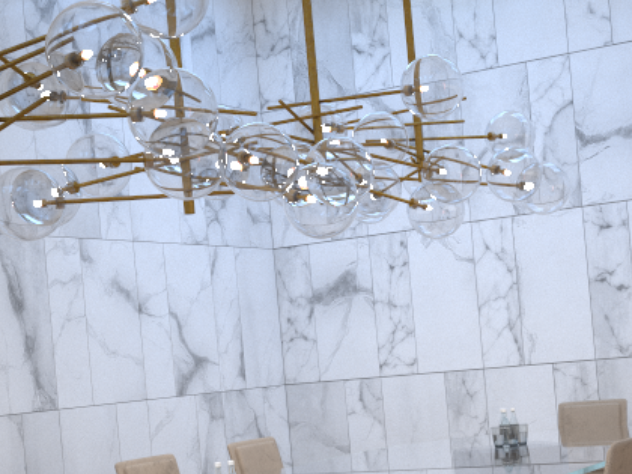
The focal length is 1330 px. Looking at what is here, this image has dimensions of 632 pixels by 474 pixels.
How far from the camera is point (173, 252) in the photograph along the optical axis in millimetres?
11048

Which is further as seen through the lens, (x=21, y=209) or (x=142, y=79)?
(x=21, y=209)

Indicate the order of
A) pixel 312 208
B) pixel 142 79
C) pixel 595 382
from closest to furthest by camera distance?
pixel 142 79, pixel 312 208, pixel 595 382

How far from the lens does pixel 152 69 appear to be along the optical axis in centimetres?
466

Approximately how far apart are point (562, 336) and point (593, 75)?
83.4 inches

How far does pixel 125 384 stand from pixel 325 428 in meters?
2.34

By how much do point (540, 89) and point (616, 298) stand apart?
1.84 metres

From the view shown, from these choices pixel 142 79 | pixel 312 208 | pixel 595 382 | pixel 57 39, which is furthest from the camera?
pixel 595 382

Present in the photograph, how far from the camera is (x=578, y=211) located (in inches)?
425

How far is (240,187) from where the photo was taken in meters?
4.78

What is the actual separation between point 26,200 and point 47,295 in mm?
4772

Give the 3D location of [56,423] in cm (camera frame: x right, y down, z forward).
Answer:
(-185, 134, 961)

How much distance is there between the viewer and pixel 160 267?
10871 mm

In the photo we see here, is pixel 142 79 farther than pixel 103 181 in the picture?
No

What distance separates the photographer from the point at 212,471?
11.1 meters

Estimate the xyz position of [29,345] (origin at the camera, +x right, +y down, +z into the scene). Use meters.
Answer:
(-2.01, 0.77, 9.49)

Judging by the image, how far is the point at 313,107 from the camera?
6.30 meters

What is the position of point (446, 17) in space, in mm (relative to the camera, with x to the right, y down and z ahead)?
(1113, -1858, 11501)

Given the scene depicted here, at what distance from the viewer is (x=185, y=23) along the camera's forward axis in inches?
171

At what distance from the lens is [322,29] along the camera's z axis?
39.8ft

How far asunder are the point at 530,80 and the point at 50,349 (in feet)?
14.6

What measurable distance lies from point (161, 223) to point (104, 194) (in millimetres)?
5157
